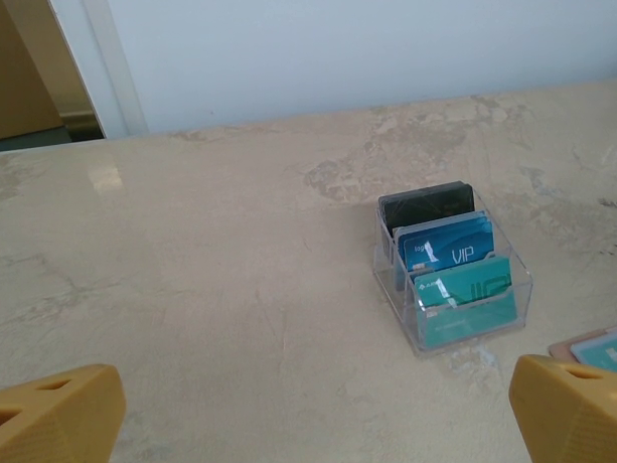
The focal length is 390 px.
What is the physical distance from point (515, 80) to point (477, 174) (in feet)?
1.10

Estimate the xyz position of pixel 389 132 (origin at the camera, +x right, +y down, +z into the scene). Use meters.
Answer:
(0.113, -0.139, 0.548)

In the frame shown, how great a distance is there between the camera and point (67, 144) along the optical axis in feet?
1.70

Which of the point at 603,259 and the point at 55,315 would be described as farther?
the point at 603,259

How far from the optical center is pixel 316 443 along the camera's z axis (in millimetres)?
275

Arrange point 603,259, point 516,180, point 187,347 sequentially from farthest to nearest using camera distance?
point 516,180 > point 603,259 > point 187,347

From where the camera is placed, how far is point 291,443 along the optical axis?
10.81 inches

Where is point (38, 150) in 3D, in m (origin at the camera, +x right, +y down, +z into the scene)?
(-0.352, -0.106, 0.507)

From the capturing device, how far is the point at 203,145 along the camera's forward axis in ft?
1.71

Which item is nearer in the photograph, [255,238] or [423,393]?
[423,393]

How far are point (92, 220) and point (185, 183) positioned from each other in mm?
108

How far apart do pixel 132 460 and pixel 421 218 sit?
0.29m

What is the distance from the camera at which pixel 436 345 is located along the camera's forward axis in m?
0.33

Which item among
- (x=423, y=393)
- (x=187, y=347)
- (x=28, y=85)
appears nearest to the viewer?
(x=423, y=393)

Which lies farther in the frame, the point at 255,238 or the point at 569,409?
the point at 255,238

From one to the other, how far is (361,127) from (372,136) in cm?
2.5

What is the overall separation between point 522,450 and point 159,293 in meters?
0.32

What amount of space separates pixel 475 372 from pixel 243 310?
200 millimetres

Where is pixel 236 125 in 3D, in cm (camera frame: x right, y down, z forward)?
(-10.2, -15.0, 55.4)

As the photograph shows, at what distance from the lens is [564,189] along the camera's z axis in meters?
0.47

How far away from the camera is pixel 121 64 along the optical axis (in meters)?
0.53

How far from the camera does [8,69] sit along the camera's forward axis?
167.9cm

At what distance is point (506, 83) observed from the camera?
700 millimetres
